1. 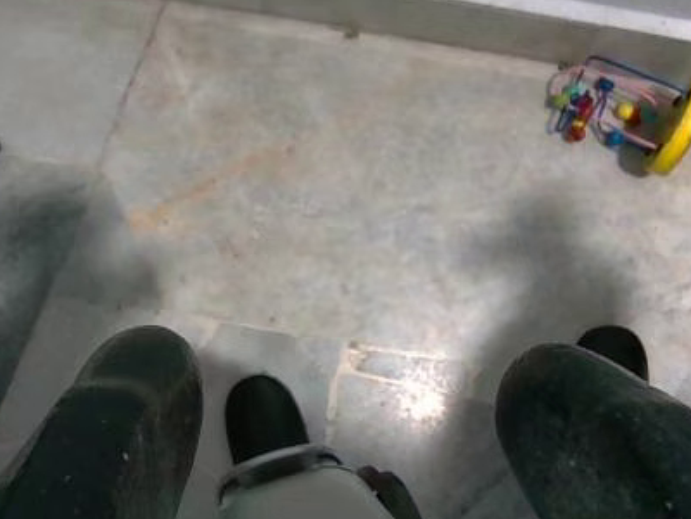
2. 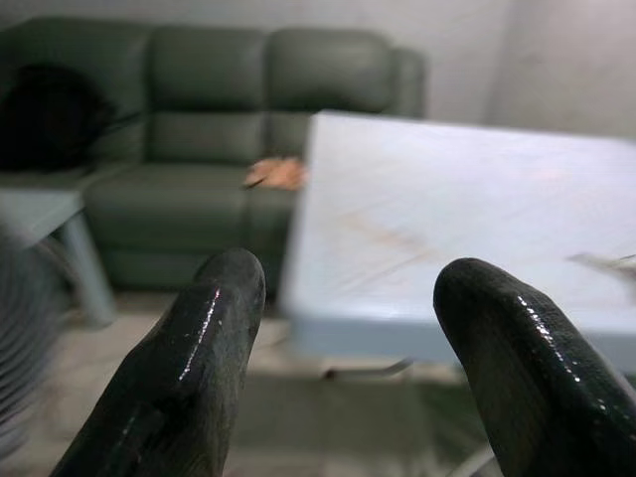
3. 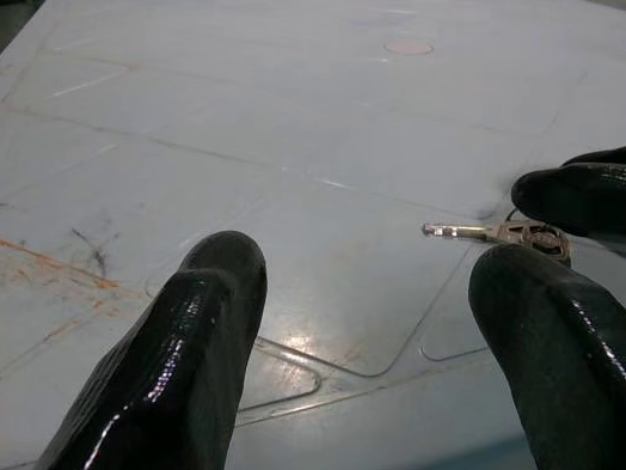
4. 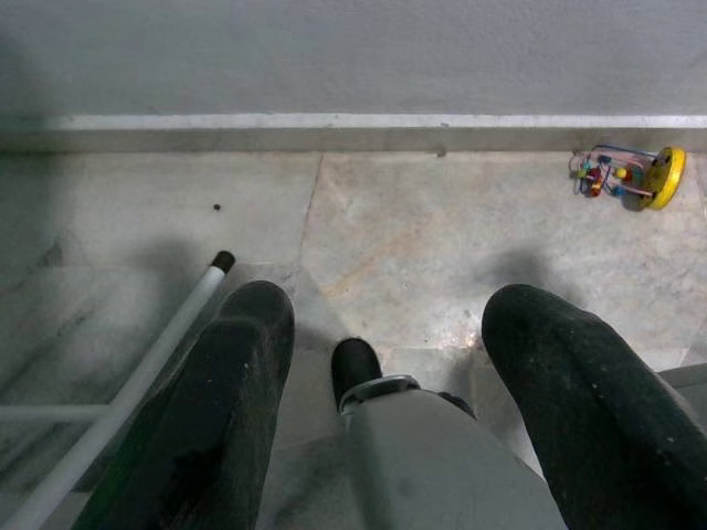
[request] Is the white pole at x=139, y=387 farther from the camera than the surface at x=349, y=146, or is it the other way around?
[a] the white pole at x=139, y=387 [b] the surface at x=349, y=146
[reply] b
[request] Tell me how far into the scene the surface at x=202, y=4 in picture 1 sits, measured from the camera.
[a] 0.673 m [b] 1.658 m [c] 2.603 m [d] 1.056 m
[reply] a
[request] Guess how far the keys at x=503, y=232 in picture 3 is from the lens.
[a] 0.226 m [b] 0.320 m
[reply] a
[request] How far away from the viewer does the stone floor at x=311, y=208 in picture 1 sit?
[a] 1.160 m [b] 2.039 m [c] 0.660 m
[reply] c
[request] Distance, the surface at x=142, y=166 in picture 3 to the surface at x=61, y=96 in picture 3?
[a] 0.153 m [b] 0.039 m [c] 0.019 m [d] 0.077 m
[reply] a
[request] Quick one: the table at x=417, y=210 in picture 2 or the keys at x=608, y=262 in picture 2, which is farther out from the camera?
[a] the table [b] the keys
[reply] a
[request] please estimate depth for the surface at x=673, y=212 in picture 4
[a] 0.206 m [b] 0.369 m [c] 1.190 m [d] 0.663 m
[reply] d
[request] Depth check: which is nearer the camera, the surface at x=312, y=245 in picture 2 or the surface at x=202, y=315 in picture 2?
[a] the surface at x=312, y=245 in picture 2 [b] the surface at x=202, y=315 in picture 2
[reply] b
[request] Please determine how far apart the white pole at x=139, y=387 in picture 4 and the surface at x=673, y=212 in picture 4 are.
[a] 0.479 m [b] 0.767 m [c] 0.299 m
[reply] b
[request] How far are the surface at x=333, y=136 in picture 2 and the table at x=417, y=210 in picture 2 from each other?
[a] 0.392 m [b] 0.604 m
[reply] a
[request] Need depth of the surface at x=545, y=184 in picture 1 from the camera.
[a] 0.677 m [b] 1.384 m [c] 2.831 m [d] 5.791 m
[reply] a
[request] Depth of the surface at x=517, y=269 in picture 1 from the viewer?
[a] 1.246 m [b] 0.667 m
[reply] b
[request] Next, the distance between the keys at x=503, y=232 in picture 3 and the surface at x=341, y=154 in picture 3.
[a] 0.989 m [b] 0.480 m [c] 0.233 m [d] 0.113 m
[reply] d
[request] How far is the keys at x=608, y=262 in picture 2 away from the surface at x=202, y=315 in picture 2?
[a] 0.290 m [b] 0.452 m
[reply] b
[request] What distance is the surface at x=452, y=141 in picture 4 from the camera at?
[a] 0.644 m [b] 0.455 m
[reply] a
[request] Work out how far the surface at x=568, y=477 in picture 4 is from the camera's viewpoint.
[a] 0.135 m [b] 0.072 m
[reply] b
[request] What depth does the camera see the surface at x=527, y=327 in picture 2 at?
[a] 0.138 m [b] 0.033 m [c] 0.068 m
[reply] c
